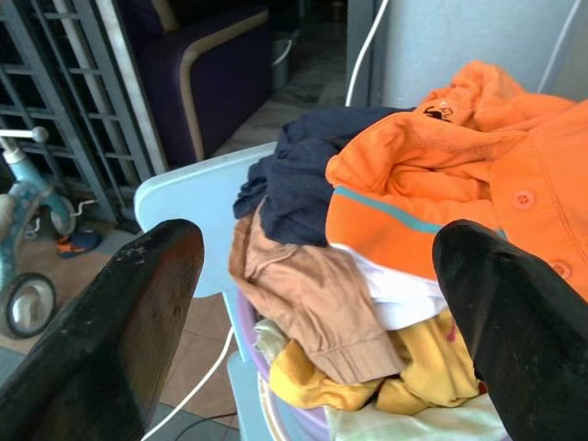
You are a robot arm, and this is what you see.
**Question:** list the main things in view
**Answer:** pile of clothes, light-blue plastic chair, gripper fingers, metal grille, dark sofa, white cable, small wheeled toy or bike

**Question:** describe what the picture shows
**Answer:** Two dark gripper fingers are in front of a heap of colourful clothes piled on a light-blue plastic chair, with a metal grille and a small wheeled ride-on or bike at the left.

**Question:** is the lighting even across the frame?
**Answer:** No, the clothes on the right are brightly lit while the background at upper left is dim.

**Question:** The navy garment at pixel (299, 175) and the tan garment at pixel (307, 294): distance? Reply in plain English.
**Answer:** The straight-line distance between the navy garment at pixel (299, 175) and the tan garment at pixel (307, 294) is 0.099 meters.

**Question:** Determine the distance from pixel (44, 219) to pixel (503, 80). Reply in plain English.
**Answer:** From pixel (44, 219) to pixel (503, 80) it is 1.358 meters.

